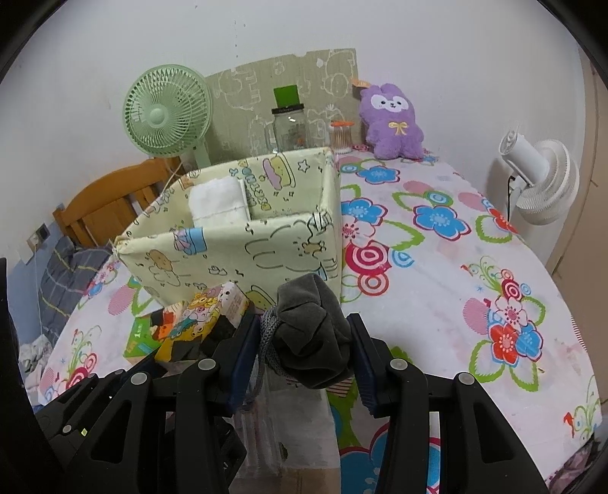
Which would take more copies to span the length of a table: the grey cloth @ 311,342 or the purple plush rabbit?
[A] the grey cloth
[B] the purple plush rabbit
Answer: A
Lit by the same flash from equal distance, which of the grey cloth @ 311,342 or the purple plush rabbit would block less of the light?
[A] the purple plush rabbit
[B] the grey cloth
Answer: B
